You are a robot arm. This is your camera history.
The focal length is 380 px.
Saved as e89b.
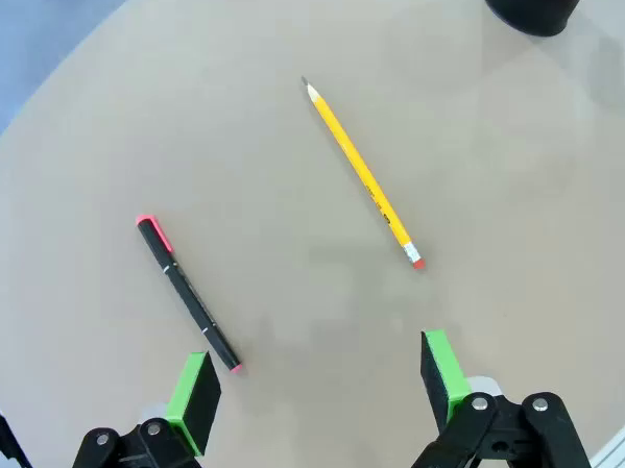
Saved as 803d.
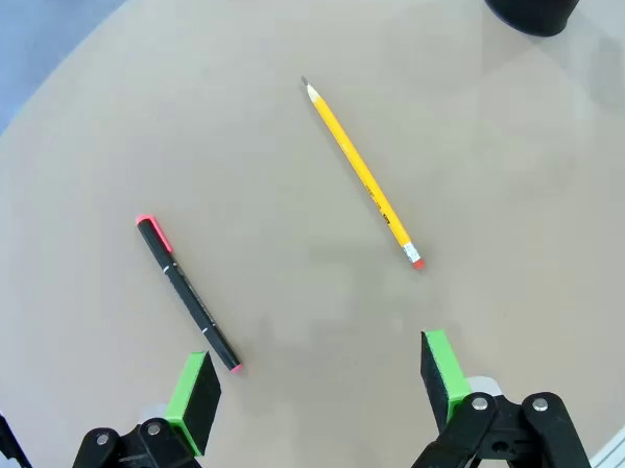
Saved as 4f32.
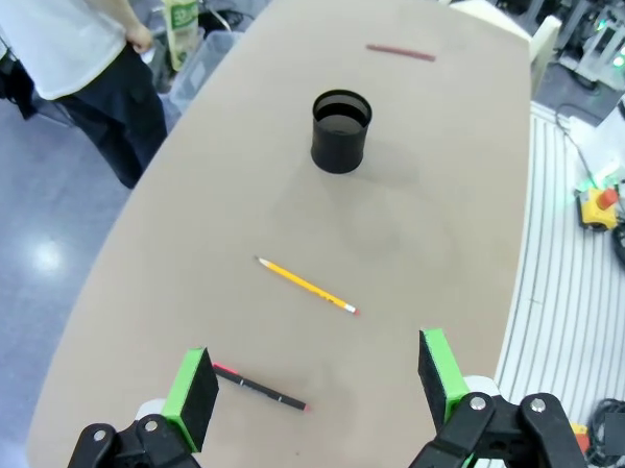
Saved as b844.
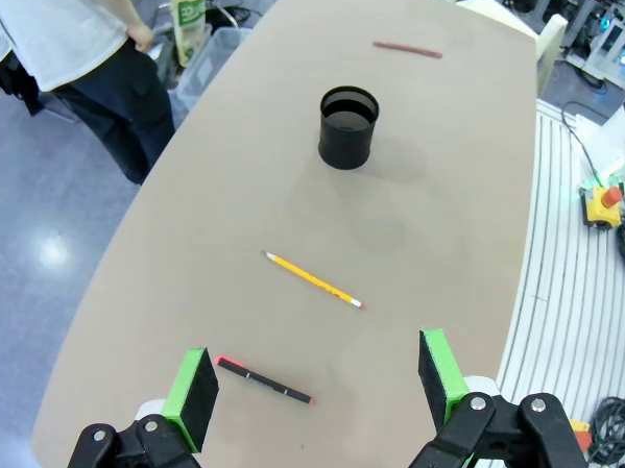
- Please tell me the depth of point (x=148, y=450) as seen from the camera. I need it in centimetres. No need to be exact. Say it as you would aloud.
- Eight centimetres.
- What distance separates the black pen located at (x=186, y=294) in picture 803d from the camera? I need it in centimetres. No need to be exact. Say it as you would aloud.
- Twenty-five centimetres.
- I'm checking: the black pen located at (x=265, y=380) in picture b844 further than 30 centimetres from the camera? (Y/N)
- Y.
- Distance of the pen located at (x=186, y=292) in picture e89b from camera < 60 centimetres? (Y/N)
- Y.
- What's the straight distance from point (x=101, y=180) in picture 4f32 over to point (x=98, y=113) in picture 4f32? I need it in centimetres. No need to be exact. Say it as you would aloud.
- Sixty-eight centimetres.
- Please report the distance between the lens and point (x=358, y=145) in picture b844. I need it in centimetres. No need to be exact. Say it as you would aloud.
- Fifty-three centimetres.
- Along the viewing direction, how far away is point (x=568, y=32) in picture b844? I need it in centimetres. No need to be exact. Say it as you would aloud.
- One hundred eighty-seven centimetres.
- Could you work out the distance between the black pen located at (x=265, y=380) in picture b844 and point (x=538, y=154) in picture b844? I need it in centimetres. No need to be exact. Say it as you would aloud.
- Seventy-six centimetres.
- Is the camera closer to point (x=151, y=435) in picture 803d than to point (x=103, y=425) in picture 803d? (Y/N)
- Y.
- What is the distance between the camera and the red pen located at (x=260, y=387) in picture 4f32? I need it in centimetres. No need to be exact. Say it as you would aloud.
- Forty-four centimetres.
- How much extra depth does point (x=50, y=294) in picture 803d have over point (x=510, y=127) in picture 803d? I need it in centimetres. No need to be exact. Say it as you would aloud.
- Four centimetres.
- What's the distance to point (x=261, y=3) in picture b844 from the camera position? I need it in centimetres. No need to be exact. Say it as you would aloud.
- Two hundred fourteen centimetres.
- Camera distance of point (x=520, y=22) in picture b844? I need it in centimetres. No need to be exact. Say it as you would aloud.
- One hundred six centimetres.
